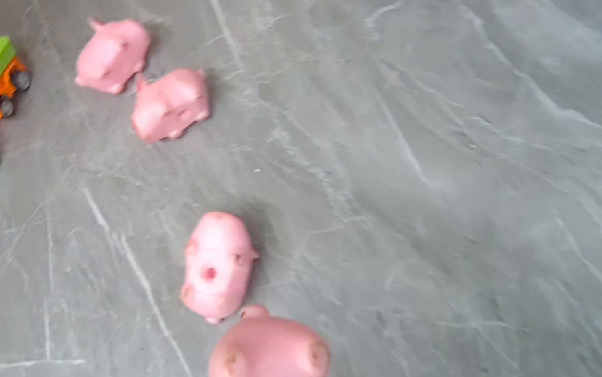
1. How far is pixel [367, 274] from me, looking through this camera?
Roughly 220 millimeters
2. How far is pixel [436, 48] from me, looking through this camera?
Roughly 261 millimeters
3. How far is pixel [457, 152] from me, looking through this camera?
Roughly 236 millimeters
